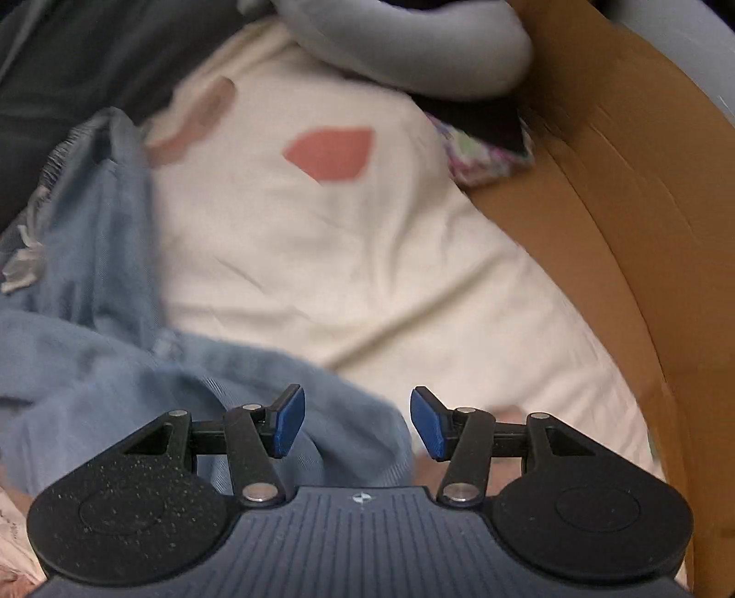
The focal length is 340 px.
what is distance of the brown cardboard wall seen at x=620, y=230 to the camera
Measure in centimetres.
The brown cardboard wall seen at x=620, y=230 has a depth from the camera of 29.2 centimetres.
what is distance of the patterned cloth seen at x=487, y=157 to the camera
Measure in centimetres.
The patterned cloth seen at x=487, y=157 has a depth from the camera of 28.3 centimetres.
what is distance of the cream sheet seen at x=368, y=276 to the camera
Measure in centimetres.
The cream sheet seen at x=368, y=276 has a depth from the camera of 23.5 centimetres.
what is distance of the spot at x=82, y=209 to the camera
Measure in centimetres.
The spot at x=82, y=209 has a depth from the camera of 22.9 centimetres.
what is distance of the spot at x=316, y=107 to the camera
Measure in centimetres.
The spot at x=316, y=107 has a depth from the camera of 23.7 centimetres.
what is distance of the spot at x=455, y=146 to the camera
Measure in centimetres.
The spot at x=455, y=146 has a depth from the camera of 26.1 centimetres.
